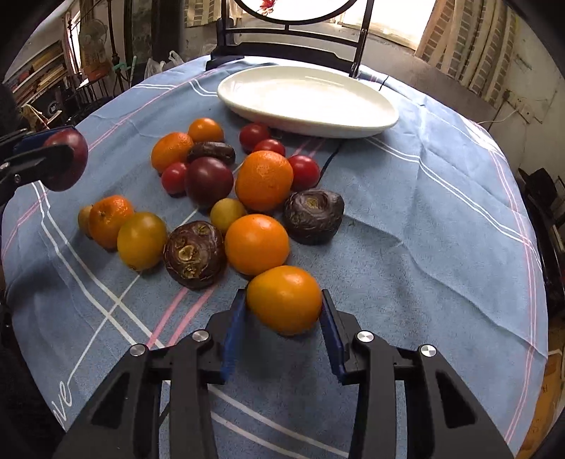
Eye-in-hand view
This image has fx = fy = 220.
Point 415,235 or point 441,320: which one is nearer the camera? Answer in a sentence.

That's point 441,320.

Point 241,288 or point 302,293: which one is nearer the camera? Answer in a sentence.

That's point 302,293.

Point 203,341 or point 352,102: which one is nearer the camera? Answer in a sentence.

That's point 203,341.

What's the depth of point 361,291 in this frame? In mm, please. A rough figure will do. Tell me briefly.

About 136 mm.

